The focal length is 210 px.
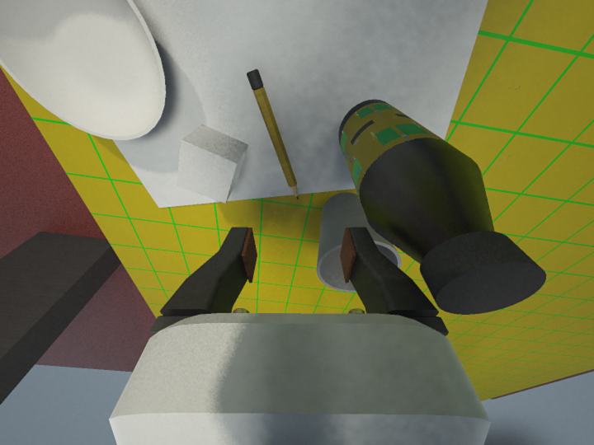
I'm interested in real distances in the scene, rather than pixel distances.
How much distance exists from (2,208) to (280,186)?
2.087 meters

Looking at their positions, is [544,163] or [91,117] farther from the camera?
[544,163]

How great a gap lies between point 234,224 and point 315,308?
24.7 cm

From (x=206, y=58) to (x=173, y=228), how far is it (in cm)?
20.7

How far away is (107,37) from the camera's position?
0.153 metres

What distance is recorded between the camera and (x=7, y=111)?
92.5 cm

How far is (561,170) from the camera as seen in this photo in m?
0.215

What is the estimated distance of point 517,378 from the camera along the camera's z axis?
659 millimetres

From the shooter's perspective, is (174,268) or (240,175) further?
(174,268)

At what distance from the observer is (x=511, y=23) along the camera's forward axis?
0.480 ft

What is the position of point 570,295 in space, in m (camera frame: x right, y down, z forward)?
(0.470, 0.125, 0.357)

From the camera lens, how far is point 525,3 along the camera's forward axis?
14.0 cm

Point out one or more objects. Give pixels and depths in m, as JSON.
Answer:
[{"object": "cup", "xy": [332, 231], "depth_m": 0.187}, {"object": "bottle", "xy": [434, 211], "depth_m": 0.079}, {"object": "cube", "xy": [210, 162], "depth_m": 0.171}, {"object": "bowl", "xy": [86, 63], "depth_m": 0.163}, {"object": "pencil", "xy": [272, 128], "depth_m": 0.185}]

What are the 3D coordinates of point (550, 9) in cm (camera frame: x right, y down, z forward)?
(17.3, -14.5, 14.2)

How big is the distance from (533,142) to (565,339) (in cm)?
57.5

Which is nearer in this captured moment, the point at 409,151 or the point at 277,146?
the point at 409,151

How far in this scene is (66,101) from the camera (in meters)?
0.170

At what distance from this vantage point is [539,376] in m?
0.637
